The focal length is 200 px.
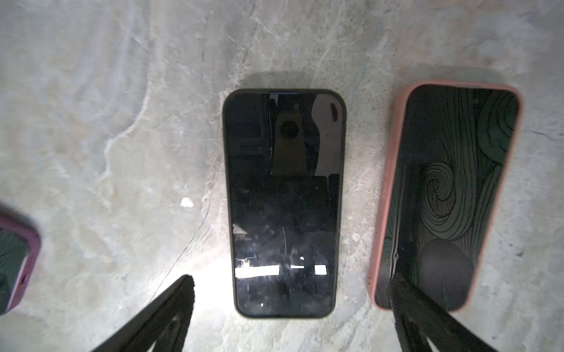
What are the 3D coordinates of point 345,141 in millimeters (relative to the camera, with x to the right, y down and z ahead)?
(35, -19, 124)

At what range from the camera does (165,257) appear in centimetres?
14.4

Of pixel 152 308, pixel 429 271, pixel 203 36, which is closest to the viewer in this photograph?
pixel 152 308

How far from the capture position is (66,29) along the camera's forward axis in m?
0.12

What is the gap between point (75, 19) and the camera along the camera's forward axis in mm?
117

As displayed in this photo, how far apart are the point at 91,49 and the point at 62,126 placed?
50mm

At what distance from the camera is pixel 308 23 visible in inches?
4.71

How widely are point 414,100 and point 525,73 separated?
80 millimetres

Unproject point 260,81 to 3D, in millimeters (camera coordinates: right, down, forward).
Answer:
(-18, -54, 125)

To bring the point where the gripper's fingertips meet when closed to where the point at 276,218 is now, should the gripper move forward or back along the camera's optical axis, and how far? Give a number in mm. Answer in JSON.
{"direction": "forward", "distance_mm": 39}

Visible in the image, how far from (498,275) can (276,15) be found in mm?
237

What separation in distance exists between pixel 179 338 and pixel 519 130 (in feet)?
0.74

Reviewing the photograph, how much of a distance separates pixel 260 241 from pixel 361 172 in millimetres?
82

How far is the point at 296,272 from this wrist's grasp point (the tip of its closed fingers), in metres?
0.05

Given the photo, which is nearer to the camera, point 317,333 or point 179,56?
point 179,56

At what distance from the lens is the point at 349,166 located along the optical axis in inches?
5.35

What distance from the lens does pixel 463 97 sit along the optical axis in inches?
4.63

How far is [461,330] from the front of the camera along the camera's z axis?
63mm

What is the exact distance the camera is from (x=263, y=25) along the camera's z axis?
0.392ft

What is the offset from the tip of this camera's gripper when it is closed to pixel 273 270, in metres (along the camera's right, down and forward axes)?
(-0.010, 0.014, 0.046)

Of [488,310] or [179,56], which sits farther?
[488,310]

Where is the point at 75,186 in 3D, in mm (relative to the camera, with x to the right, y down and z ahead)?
(-145, 8, 134)

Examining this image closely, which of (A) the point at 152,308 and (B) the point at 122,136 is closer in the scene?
(A) the point at 152,308

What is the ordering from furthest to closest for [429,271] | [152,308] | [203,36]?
[429,271] → [203,36] → [152,308]

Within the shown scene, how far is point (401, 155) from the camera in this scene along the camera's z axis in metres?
0.12

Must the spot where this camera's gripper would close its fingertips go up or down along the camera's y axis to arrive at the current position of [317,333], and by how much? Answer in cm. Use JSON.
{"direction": "down", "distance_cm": 7.0}

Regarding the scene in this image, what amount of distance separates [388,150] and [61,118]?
212 millimetres
